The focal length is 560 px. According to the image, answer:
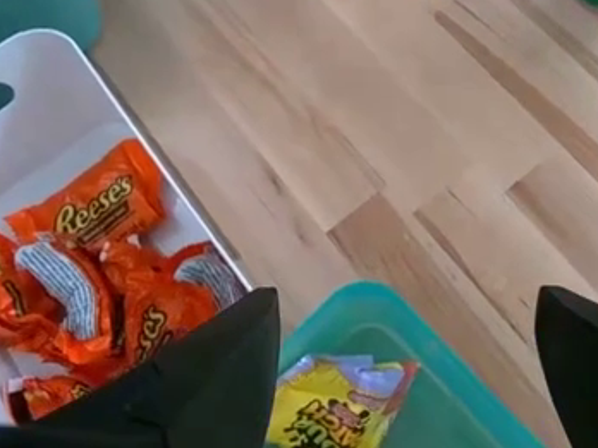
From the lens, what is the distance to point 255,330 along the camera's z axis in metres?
0.089

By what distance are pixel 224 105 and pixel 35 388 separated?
0.592ft

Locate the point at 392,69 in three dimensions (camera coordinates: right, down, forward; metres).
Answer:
(0.056, -0.092, 0.328)

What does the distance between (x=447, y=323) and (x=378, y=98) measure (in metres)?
0.135

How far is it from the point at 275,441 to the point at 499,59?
0.243 m

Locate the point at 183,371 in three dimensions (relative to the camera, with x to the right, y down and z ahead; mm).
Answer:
(-14, 19, 73)

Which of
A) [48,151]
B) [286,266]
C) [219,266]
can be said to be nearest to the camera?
[219,266]

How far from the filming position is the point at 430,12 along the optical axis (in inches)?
13.16

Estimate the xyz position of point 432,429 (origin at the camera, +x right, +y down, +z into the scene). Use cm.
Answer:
(6.6, 10.1, 26.9)

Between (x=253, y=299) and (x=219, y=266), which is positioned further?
(x=219, y=266)

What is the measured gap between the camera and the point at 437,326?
28.2 cm

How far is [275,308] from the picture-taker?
0.100 metres

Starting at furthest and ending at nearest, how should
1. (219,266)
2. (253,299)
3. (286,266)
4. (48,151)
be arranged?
(48,151), (286,266), (219,266), (253,299)

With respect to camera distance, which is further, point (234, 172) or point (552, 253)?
point (234, 172)

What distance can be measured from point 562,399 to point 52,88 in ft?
0.949

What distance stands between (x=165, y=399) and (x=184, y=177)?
27.4 cm

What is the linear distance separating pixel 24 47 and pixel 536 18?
27.9cm

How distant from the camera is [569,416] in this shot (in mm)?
88

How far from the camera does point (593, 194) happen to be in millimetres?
286

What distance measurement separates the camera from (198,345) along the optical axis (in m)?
0.081

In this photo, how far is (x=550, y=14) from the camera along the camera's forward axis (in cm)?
31.9

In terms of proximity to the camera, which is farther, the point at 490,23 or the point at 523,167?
the point at 490,23

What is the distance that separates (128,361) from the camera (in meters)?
0.277
